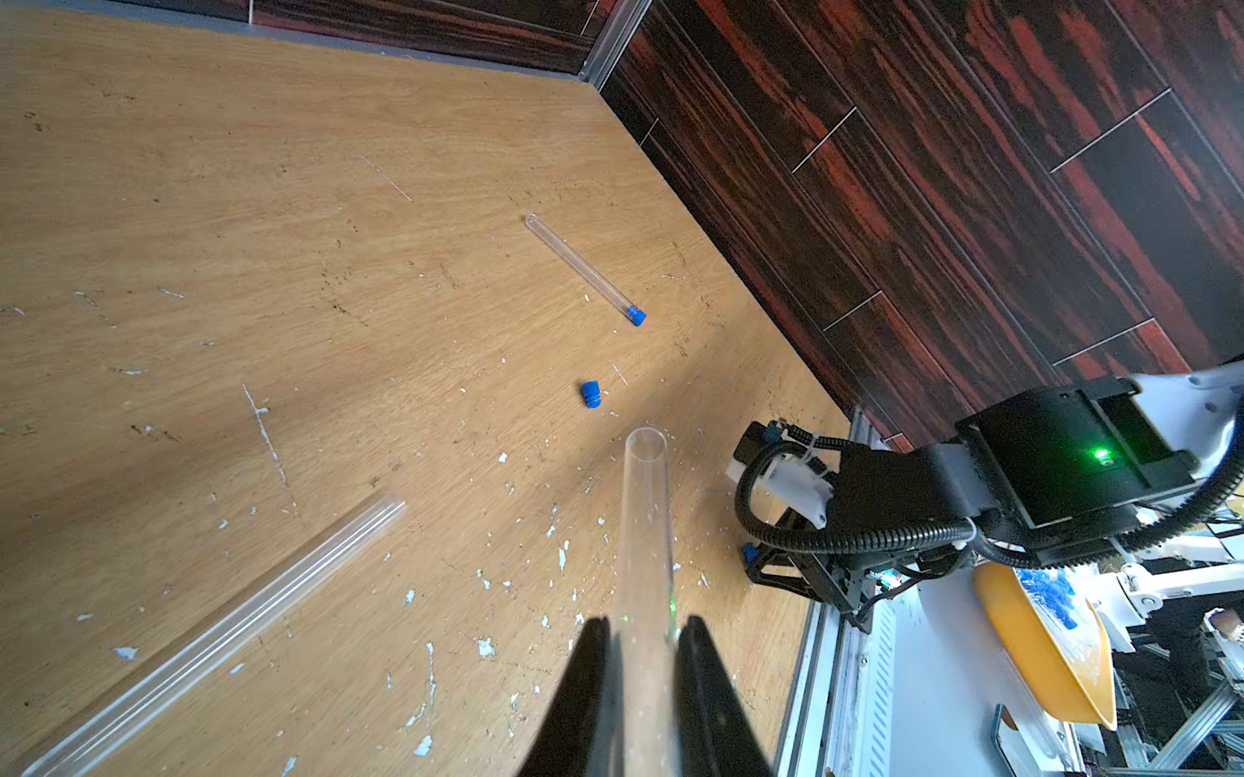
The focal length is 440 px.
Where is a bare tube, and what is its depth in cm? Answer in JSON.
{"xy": [538, 225], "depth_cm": 46.9}
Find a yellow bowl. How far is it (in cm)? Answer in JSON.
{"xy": [1073, 686], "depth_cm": 62.4}
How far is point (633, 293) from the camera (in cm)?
53.3
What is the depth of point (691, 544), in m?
0.404
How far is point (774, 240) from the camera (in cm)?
73.6
